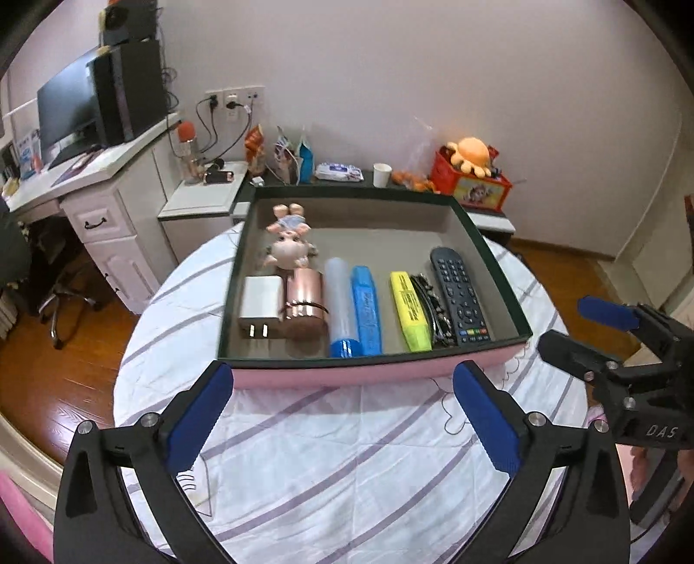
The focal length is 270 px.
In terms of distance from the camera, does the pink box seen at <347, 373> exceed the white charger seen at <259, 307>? Nope.
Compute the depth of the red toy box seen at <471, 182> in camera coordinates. About 95.1 cm from the camera.
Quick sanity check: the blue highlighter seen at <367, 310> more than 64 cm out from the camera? Nope.
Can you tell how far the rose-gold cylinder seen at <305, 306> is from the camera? It's roughly 22.0 cm from the lens.
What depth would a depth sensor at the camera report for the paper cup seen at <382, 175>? About 100.3 cm.
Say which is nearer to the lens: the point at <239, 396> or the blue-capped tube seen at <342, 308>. That would be the point at <239, 396>.
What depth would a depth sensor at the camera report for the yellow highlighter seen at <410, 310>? 26.2 cm, roughly.
